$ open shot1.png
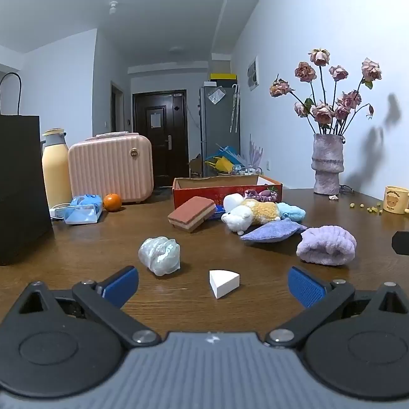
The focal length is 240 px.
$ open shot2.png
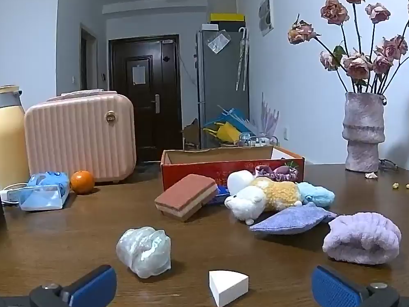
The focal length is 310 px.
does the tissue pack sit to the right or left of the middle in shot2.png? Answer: Left
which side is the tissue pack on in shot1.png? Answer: Left
